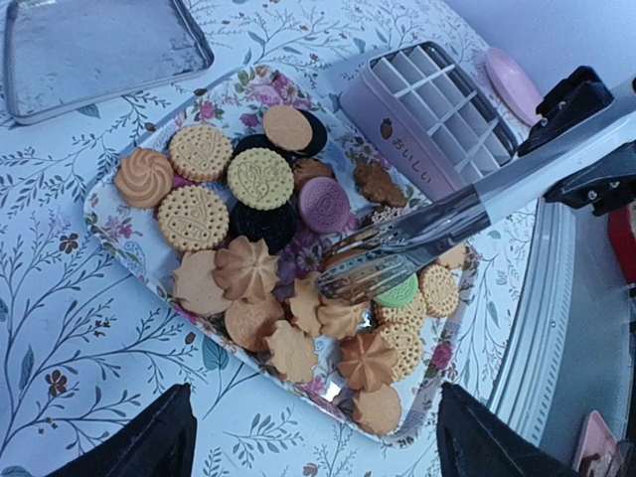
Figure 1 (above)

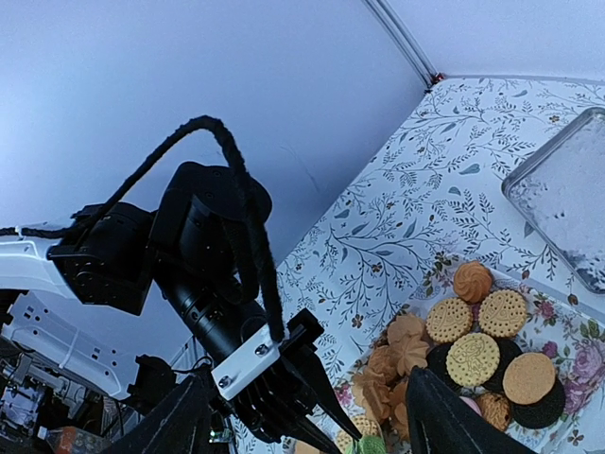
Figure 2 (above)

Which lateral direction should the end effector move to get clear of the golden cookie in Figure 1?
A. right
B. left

A

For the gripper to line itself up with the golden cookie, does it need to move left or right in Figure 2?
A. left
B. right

B

